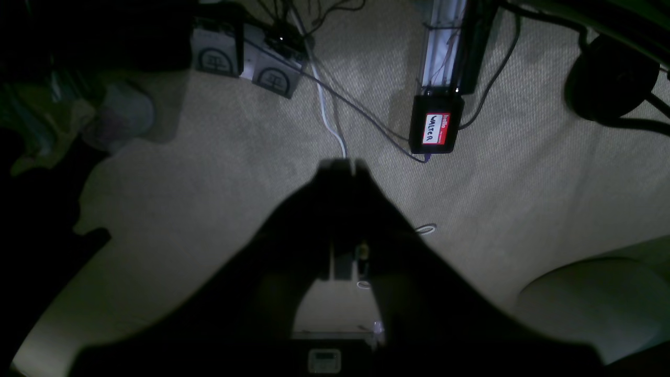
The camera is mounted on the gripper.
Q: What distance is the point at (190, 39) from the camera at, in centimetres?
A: Roughly 57.9cm.
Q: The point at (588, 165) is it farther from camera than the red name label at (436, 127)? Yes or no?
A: yes
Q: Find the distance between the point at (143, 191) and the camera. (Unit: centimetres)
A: Estimated at 85.3cm.
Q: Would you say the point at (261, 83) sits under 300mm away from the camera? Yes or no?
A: no
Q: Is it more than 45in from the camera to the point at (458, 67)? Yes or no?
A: no
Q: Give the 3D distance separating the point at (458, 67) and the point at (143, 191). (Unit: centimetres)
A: About 90.8cm, straight-line.
